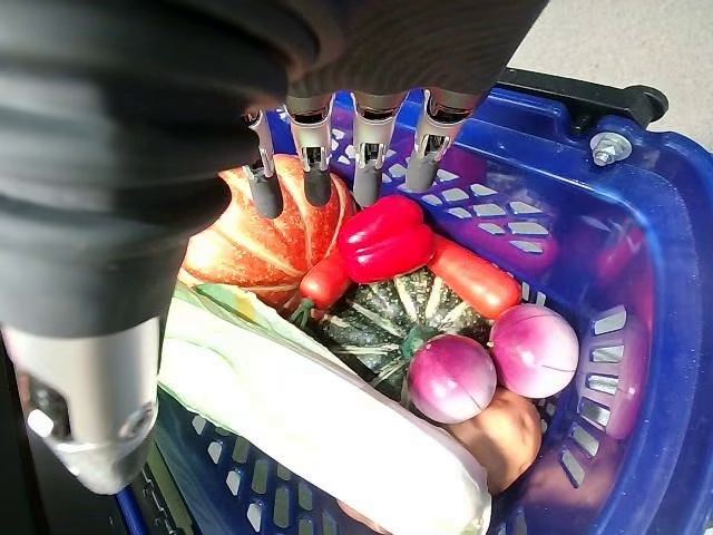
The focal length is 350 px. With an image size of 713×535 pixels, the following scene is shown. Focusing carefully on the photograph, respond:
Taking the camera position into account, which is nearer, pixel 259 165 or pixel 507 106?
pixel 259 165

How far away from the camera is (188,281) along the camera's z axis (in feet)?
1.092

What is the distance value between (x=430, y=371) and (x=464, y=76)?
8.41 inches

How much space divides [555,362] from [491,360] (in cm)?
4.1

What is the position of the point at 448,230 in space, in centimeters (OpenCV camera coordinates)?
(10.6, -5.3, 34.0)

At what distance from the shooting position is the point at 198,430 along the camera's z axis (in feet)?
0.915

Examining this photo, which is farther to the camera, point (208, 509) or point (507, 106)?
point (208, 509)

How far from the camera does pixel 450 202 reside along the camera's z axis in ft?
0.935

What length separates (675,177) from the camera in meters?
0.139

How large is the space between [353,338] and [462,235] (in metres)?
0.146

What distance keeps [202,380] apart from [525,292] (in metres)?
0.285

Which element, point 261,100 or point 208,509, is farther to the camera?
point 208,509

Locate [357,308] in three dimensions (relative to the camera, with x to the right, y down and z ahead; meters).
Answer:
(0.020, 0.026, 0.382)

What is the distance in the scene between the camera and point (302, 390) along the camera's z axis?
237mm

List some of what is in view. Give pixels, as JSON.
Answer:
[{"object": "carrot", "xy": [474, 279]}, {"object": "dark green striped squash", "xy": [373, 324]}, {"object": "long pale cabbage", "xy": [324, 429]}, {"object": "red pepper", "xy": [383, 241]}, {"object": "brown potato", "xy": [507, 436]}]

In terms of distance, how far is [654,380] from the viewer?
0.131 metres

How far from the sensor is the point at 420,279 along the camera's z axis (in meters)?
0.365

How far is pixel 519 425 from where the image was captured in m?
0.255
